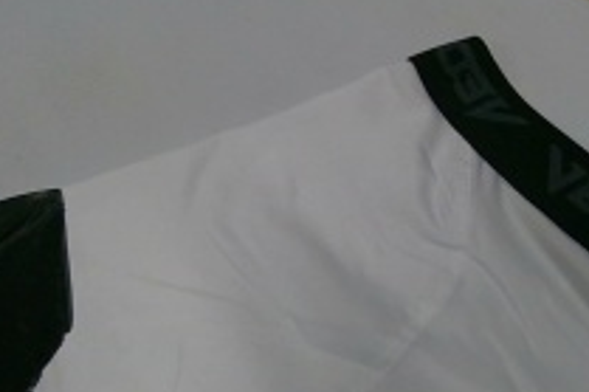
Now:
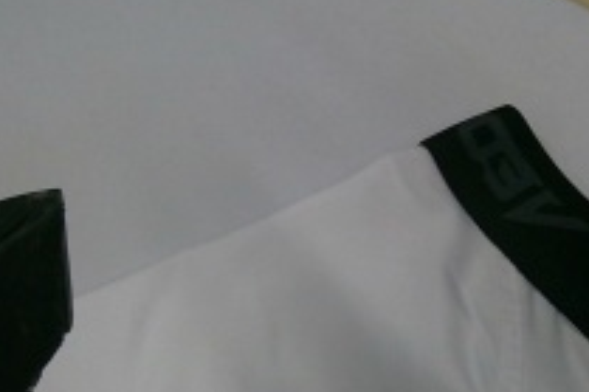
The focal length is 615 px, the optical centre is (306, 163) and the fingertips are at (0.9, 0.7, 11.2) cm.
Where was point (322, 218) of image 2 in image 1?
[327, 112]
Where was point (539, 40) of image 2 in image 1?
out of view
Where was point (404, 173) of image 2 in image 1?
[394, 79]
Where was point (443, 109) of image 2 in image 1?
[427, 39]
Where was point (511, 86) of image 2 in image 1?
[481, 24]
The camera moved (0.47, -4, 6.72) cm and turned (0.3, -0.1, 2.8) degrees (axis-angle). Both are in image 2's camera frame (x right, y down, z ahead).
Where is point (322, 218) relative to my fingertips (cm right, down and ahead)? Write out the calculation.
Match in image 1: (327, 112)
Lens distortion: small
With the camera's turn undone = (327, 112) rotated by (-0.3, 0.1, -2.8) degrees = (326, 114)
Parallax in y = 114 - 218 = -104 px
Pixels from centre = 114 - 163 = -49 px
Depth = (focal length · move down - pixels from centre · move ahead) / parallax = (615 · (-4) - (-49) · 6.72) / (-104) = (-2460 - (-329.28)) / (-104) = -2130.72 / (-104) = 20.5 cm
Right of the camera = (x - centre x) · depth / focal length = (322 - 306) · 20.5 / 615 = 0.5 cm
Down from the camera = (y - centre y) · depth / focal length = (218 - 163) · 20.5 / 615 = 1.8 cm
Offset = (right, down, depth) - fingertips = (0.5, 1.8, 20.5) - (0.9, 0.7, 11.2) = (-0.4, 1.1, 9.3) cm
Between the fingers? no
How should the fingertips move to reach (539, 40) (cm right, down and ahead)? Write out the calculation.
Match in image 1: out of view, so can't triangulate
Depth by eye ≈ 24.6 cm
Right of the camera = (x - centre x) · depth / focal length = (539 - 306) · 24.6 / 615 = 9.3 cm
Down from the camera = (y - centre y) · depth / focal length = (40 - 163) · 24.6 / 615 = -4.9 cm
Offset = (right, down, depth) - fingertips = (9.3, -4.9, 24.6) - (0.9, 0.7, 11.2) = (8.4, -5.6, 13.4) cm
Between the fingers? no
